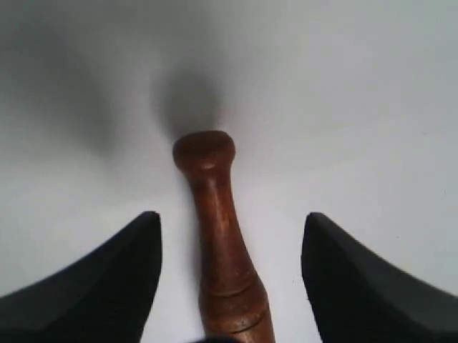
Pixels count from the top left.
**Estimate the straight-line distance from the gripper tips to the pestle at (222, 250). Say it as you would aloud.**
one inch

